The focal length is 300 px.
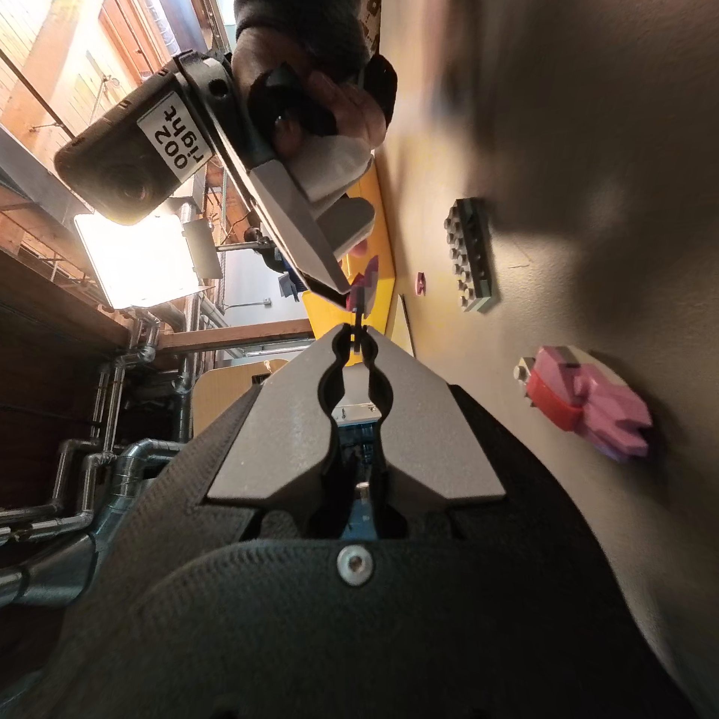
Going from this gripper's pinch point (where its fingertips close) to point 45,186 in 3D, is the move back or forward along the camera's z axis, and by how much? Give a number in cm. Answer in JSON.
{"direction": "forward", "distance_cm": 181.9}

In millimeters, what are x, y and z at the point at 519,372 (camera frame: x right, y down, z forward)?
(54, 4, 102)

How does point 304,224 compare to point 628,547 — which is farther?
point 304,224

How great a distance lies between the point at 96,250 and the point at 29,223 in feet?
7.50

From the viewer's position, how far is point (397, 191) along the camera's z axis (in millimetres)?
281

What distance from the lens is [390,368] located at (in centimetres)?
10.4

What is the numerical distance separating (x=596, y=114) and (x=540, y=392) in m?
0.07

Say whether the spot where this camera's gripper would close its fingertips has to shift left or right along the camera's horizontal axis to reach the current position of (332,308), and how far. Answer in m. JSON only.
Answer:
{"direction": "left", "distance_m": 0.032}

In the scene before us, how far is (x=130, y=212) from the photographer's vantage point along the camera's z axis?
18.7 cm

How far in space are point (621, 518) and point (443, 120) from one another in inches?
7.27

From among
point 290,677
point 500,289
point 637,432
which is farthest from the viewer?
point 500,289

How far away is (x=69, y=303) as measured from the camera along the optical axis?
243.6 cm

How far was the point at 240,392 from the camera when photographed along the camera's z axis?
22.41 inches

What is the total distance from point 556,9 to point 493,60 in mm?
34

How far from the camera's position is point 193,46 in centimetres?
443.3

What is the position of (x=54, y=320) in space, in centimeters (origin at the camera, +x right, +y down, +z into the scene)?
(-236.1, -30.0, 233.8)

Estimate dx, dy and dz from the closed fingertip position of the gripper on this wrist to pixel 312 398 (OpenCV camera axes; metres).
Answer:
(-0.014, 0.027, -0.062)

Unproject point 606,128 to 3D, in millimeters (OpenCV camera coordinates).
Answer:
(55, -52, 68)

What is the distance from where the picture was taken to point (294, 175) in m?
0.14

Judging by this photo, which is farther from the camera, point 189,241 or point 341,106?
point 189,241

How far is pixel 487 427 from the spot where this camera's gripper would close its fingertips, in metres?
0.09

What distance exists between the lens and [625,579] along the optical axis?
0.246 ft

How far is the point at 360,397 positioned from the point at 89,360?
3041mm

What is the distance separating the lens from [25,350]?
2.36 m

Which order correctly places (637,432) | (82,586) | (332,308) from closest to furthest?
(637,432)
(332,308)
(82,586)

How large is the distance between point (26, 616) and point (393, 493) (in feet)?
11.89

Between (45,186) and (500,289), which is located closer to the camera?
(500,289)
